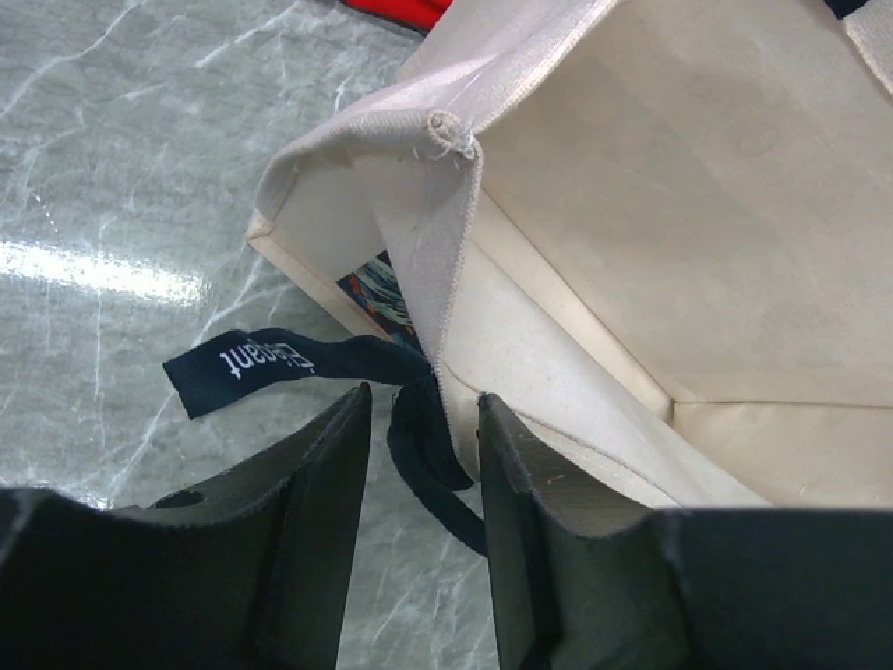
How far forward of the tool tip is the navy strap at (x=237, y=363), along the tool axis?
0.107 m
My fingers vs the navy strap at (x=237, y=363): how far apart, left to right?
0.115 m to the left
